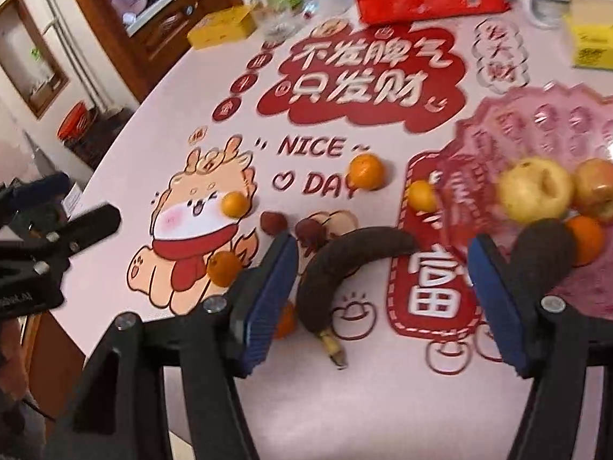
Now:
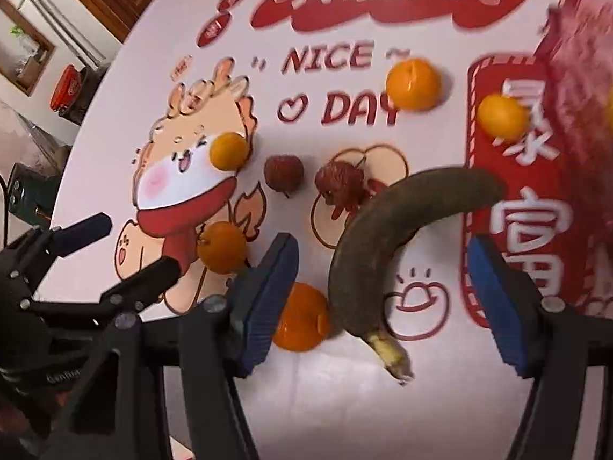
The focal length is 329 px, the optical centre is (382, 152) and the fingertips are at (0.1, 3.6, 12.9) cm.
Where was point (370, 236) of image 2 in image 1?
[326, 265]
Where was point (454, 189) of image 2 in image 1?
[387, 240]
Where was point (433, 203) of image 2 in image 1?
[372, 247]
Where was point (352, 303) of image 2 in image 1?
[311, 308]
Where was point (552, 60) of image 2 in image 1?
[454, 156]
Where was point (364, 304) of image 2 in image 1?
[318, 311]
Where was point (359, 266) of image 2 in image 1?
[318, 284]
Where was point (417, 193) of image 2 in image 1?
[362, 239]
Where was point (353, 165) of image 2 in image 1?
[320, 222]
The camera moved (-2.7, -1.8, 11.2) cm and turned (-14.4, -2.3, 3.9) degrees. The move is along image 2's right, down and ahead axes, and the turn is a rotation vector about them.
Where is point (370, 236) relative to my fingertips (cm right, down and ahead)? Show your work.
Match in image 1: (326, 265)
Lens distortion: too large to triangulate
Depth by eye ≈ 18.9 cm
Right of the camera ≈ -0.7 cm
Down from the camera ≈ 5.0 cm
Offset = (right, down, depth) - fingertips = (-0.7, 5.0, 18.9) - (0.1, 3.6, 12.9) = (-0.8, 1.4, 6.0) cm
Between the fingers? no
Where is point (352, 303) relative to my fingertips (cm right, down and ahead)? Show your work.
Match in image 1: (311, 308)
Lens distortion: too large to triangulate
Depth by eye ≈ 17.9 cm
Right of the camera ≈ -1.8 cm
Down from the camera ≈ 8.9 cm
Offset = (right, down, depth) - fingertips = (-1.8, 8.9, 17.9) - (0.1, 3.6, 12.9) = (-1.9, 5.3, 5.0) cm
Between the fingers? no
